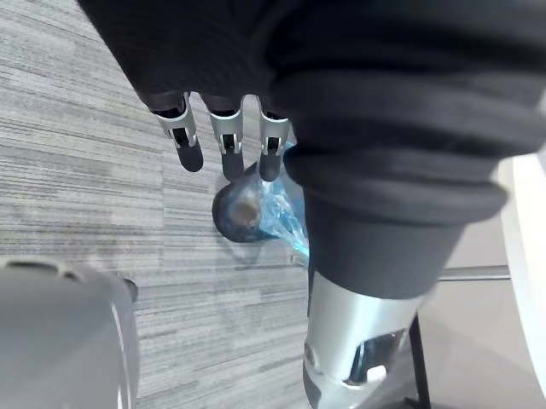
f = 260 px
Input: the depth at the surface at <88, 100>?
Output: I'd say 21.8 in.
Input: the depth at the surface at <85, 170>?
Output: I'd say 20.8 in.
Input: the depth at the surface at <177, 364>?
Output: I'd say 22.8 in.
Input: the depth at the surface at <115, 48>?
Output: I'd say 2.7 in.
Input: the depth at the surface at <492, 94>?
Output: I'd say 1.8 in.
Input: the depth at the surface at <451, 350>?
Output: I'd say 42.8 in.
